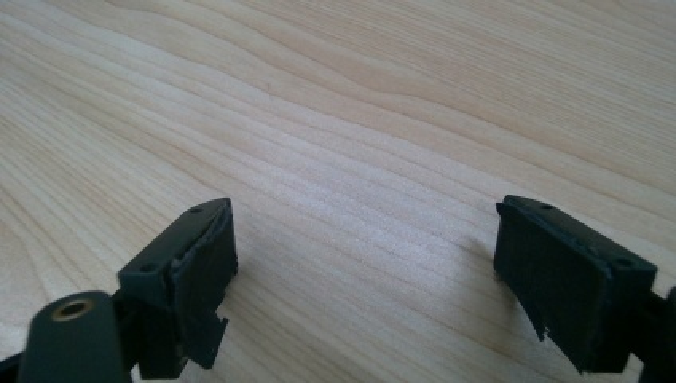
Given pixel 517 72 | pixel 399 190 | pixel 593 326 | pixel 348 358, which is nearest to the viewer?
pixel 593 326

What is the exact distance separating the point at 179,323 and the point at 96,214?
7.2cm

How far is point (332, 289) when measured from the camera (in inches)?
4.00

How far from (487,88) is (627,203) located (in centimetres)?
6.3

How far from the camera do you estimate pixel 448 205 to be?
115mm

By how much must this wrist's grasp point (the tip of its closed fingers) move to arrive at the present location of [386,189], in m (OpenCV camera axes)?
(0.008, -0.007, 0.005)

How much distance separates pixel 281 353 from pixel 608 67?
169 millimetres

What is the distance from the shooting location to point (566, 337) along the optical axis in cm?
6.8

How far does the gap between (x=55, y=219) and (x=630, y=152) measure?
19.9 cm

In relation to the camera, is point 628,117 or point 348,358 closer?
point 348,358

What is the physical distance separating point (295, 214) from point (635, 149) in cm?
12.5

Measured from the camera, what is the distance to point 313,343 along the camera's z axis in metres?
0.095

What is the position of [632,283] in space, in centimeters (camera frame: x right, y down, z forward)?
(4.9, 1.5, 5.7)

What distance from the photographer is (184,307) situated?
0.063 m

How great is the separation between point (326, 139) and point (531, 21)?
116mm

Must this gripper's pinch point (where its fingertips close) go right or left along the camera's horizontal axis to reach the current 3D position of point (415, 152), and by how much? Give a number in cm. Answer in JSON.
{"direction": "right", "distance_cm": 1.9}

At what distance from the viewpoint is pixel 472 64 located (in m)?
0.146

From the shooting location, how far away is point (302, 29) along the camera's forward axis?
0.513 ft

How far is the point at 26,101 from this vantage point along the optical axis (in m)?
0.135

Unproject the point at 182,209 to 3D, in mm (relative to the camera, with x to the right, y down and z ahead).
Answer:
(-51, 6, 113)

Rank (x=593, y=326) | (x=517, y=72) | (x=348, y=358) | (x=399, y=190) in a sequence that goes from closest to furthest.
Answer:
(x=593, y=326)
(x=348, y=358)
(x=399, y=190)
(x=517, y=72)

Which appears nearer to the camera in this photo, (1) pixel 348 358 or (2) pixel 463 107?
(1) pixel 348 358

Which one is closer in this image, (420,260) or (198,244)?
(198,244)

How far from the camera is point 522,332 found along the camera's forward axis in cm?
9.6

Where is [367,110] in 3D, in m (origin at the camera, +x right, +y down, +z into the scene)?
(0.012, -0.031, 0.134)

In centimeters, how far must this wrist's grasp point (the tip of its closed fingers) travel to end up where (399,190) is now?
1.5

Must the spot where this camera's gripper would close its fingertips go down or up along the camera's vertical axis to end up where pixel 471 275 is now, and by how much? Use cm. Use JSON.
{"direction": "down", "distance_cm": 1.9}
